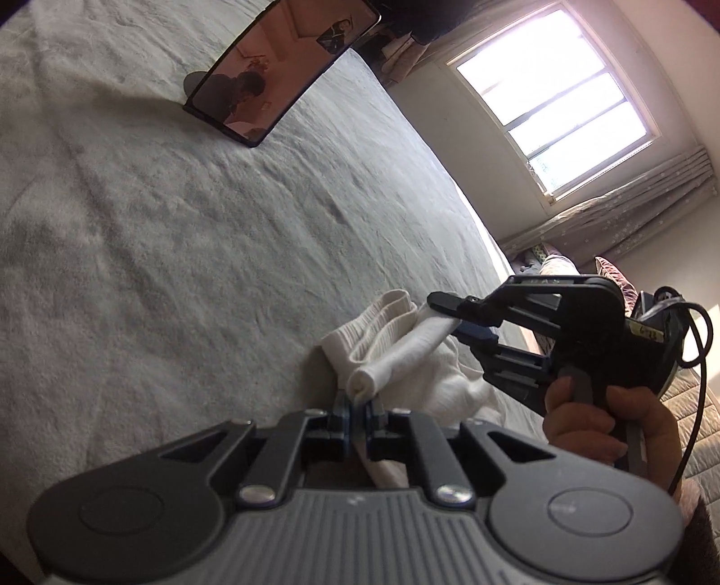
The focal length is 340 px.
Which is the more faraway one, the point at (446, 116) or the point at (271, 306)?
Options: the point at (446, 116) | the point at (271, 306)

the point at (446, 116)

Which is at a greater distance from the camera, the point at (201, 92) or the point at (472, 69)?
Options: the point at (472, 69) | the point at (201, 92)

the point at (472, 69)

What distance separates the point at (215, 212) from the camera?
Options: 12.8 cm | 9.0 cm | 18.1 cm

18.1 cm

Along the viewing direction, how far away is the point at (511, 256)?
Options: 111.2 cm | 233.8 cm

233.8 cm

